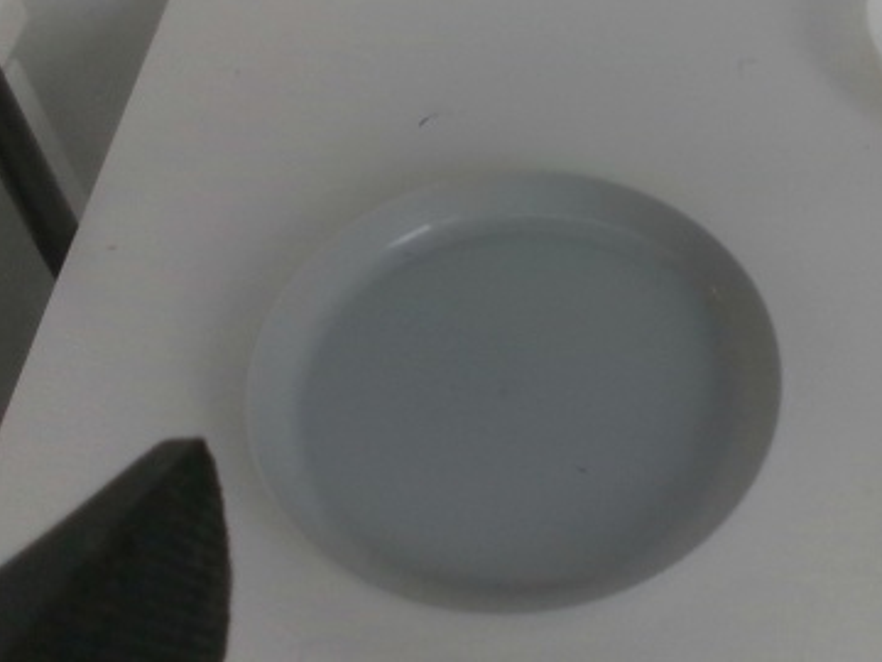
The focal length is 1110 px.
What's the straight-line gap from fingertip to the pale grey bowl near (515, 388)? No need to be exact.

approximately 29 centimetres

